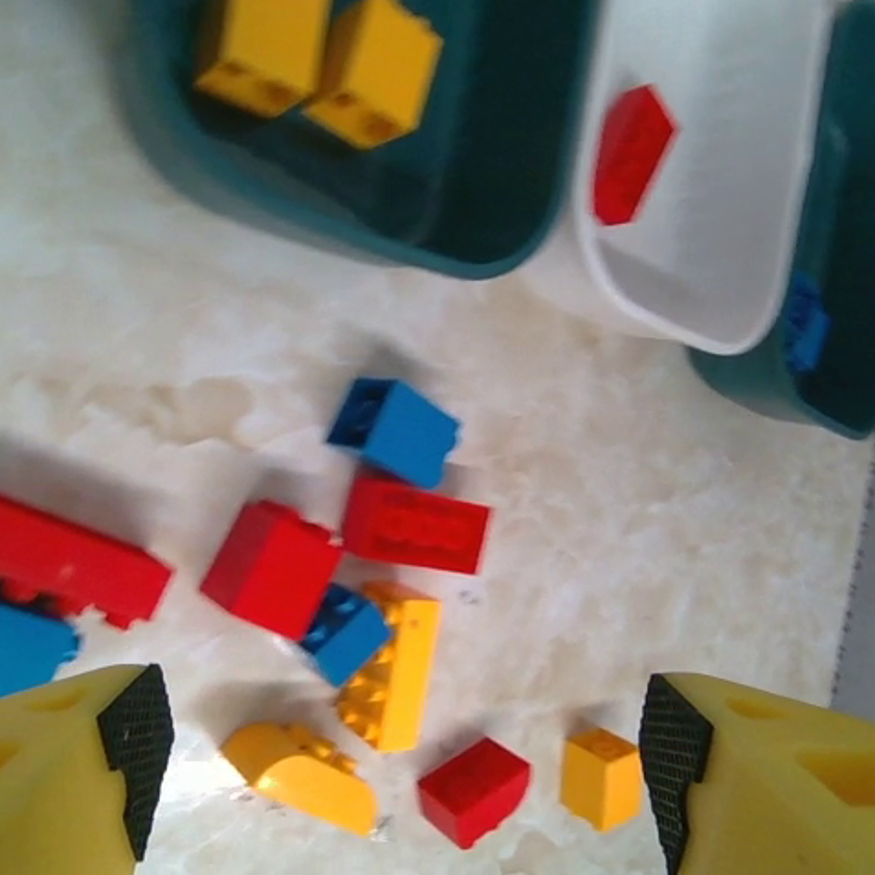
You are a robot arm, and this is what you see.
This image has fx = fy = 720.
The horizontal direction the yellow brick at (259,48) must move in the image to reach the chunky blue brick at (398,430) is right.
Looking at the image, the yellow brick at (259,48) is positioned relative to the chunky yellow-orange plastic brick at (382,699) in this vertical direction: up.
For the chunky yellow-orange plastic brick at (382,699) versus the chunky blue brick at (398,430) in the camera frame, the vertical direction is down.
